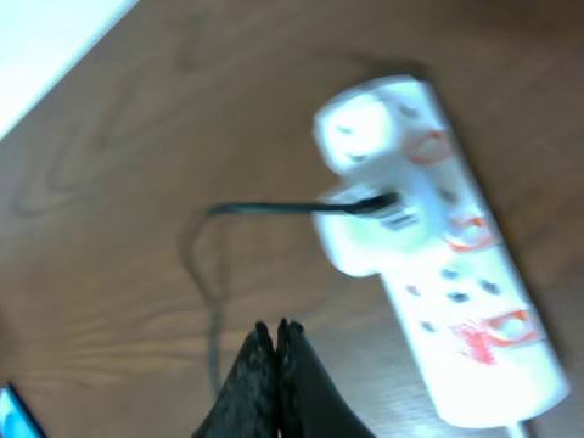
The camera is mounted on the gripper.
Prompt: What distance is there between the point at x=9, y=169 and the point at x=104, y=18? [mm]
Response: 261 mm

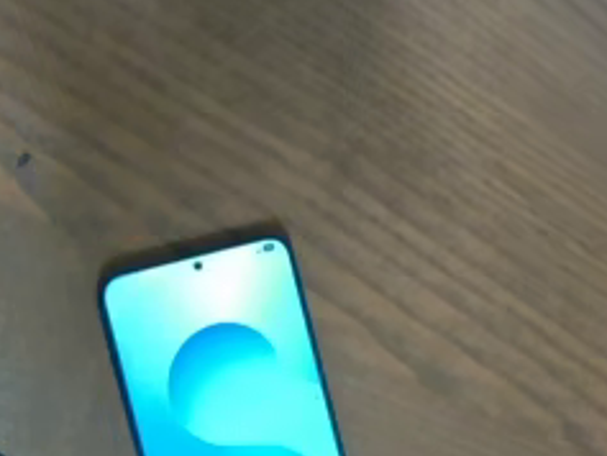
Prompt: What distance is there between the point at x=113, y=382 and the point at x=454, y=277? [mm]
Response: 148 mm

